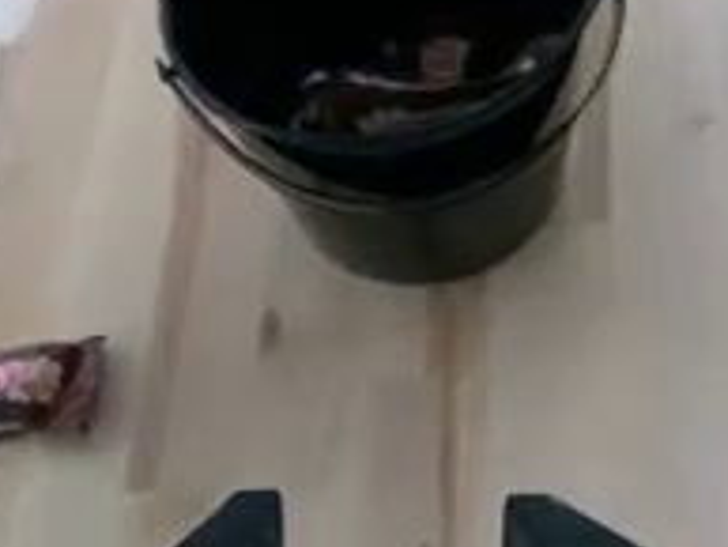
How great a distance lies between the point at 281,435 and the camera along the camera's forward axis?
44.7 centimetres

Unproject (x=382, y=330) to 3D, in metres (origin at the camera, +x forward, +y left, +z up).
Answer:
(0.461, -0.006, -0.022)

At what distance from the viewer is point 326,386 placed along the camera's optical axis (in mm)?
453

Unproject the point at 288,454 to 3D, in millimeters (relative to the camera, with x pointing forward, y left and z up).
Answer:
(443, 28, -66)

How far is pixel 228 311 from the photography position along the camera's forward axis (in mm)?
477

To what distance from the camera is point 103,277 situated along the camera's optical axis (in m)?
0.496

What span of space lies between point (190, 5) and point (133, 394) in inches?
5.83

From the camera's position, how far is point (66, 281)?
0.499 m

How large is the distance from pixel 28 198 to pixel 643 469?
0.280 metres

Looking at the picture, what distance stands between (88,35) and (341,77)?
145 millimetres

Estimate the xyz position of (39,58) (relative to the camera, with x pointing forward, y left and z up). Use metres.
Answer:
(0.564, 0.152, 0.099)

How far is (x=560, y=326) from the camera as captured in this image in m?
0.449

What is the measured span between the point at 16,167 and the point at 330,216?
178 mm

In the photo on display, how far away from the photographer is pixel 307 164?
38.2cm

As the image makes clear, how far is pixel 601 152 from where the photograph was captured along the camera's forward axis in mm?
483

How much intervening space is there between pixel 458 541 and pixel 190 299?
0.146 metres

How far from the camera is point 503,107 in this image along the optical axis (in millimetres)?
364
